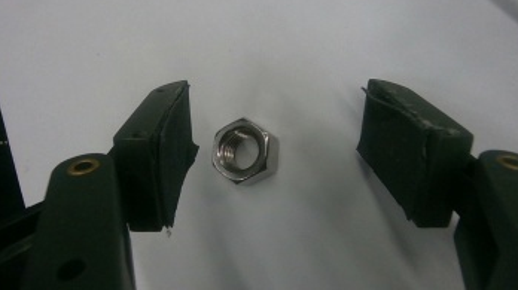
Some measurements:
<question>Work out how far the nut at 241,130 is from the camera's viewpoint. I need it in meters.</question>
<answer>0.109</answer>
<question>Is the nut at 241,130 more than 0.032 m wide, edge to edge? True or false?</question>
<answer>False</answer>
